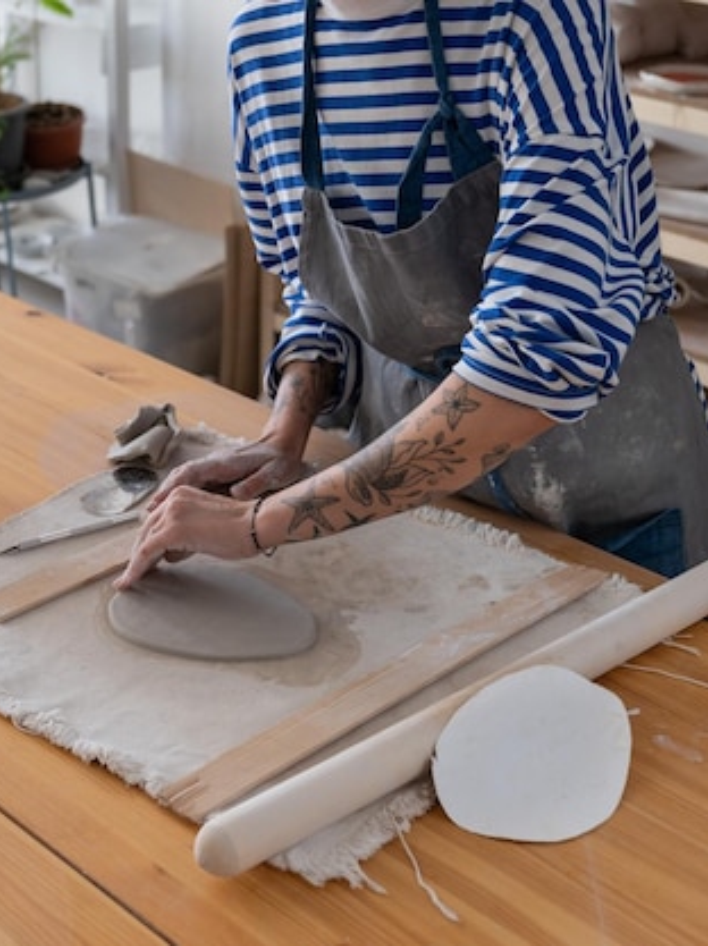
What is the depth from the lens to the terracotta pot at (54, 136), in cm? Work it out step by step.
Edge pixels: (54, 102), (54, 171)
Actual span across the line of sight ≈ 16.6 cm
Apparent span = 171 - 102 = 69 px
Focal length ≈ 1520 px
Distance from the camera = focal length * actual span / apparent span = 1520 * 16.6 / 69 = 365.7 cm
